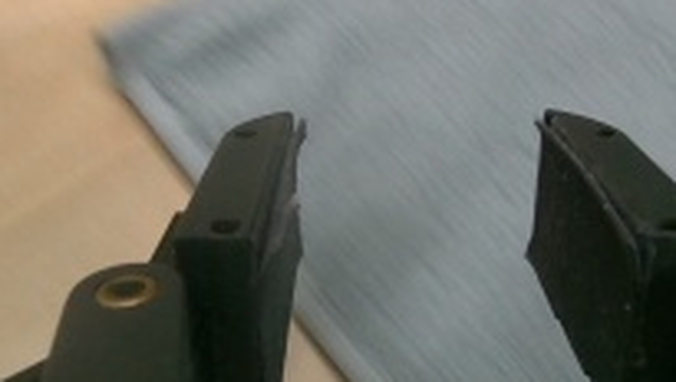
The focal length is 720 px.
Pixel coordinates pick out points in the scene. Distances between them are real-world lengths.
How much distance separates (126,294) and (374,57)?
0.111 m

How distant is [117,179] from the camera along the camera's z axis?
0.147 meters

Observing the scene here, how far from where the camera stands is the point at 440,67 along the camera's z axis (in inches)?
6.75

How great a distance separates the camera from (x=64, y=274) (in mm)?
136

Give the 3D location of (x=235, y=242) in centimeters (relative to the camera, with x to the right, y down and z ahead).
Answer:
(-1.0, 0.5, 7.3)

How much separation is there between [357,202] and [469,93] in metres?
0.041

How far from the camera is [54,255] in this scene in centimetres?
13.8

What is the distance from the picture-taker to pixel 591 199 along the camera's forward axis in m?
0.082

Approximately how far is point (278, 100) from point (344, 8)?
33 mm

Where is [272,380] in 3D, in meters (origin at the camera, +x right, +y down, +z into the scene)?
(-0.007, 0.021, 0.081)

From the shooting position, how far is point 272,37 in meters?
0.169

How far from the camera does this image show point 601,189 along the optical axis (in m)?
0.081

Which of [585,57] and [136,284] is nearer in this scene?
[136,284]

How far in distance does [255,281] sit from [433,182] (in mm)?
88

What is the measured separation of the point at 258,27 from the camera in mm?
170

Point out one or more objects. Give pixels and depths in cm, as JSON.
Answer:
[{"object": "cloth", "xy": [671, 11], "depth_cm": 19.6}]

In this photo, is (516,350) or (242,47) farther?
(242,47)

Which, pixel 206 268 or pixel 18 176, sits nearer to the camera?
pixel 206 268
